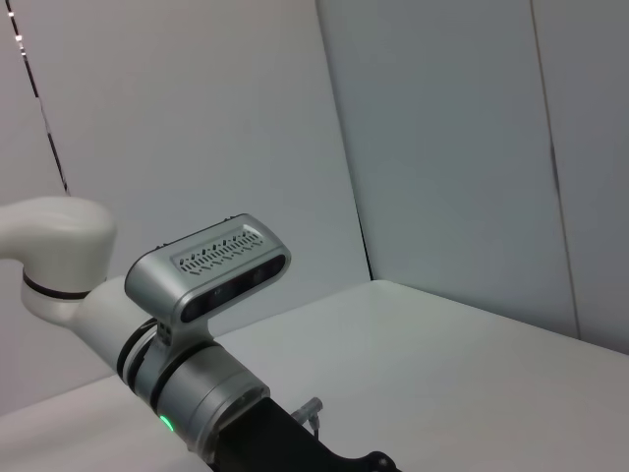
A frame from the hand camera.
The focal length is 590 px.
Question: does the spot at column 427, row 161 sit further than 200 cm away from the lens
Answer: no

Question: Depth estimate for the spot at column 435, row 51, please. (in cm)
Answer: approx. 69.8 cm

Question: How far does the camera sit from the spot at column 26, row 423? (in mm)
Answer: approx. 725 mm

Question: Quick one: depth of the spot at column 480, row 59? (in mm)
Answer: approx. 642 mm

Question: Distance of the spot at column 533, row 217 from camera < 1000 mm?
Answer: yes

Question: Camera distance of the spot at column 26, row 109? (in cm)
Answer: approx. 74.3 cm

